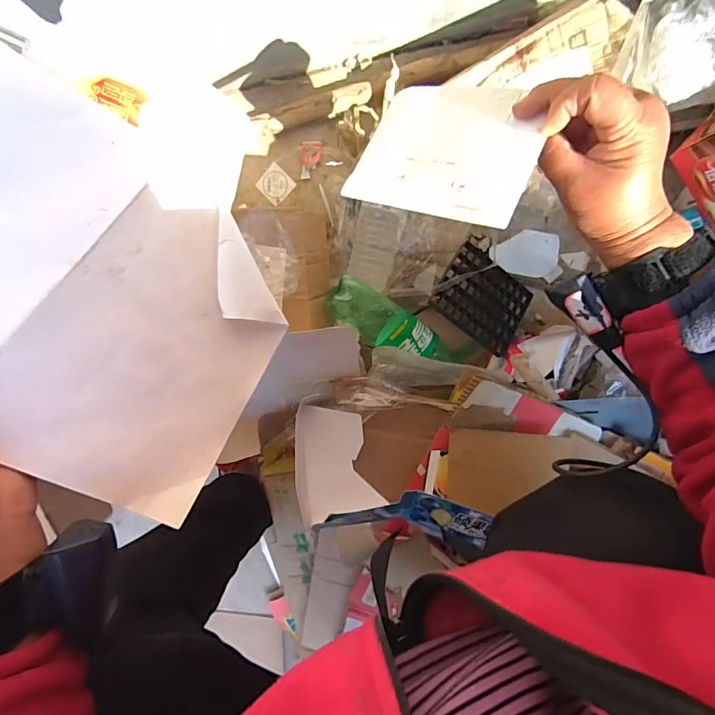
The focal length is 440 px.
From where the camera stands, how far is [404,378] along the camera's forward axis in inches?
24.85

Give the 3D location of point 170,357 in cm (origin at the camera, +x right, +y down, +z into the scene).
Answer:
(-13.2, 0.0, 31.0)

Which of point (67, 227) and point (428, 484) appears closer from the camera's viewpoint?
point (67, 227)

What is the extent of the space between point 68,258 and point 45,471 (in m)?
0.138

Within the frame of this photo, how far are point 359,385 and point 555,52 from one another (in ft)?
1.469

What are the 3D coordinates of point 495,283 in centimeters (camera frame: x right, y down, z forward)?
(19.8, -10.6, 62.8)

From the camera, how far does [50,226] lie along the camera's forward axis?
0.929 feet

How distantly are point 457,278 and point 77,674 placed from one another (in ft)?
1.793

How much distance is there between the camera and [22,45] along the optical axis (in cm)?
27.8

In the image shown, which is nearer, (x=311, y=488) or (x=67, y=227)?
(x=67, y=227)

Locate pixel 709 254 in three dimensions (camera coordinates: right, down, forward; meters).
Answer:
(0.245, -0.072, 0.306)

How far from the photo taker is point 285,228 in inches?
20.40

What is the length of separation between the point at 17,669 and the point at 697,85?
757mm

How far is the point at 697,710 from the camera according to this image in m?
0.134

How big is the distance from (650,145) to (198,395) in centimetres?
34.5

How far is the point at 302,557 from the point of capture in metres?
0.719

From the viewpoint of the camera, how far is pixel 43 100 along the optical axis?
28.1 cm

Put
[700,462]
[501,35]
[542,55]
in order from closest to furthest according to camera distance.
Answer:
[700,462] → [542,55] → [501,35]

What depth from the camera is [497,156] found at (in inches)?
12.41

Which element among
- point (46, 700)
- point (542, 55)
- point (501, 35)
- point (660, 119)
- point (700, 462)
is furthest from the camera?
point (501, 35)

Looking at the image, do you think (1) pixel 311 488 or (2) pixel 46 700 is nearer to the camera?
(2) pixel 46 700

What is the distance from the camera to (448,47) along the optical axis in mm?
601

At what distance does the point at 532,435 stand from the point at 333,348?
0.279 metres
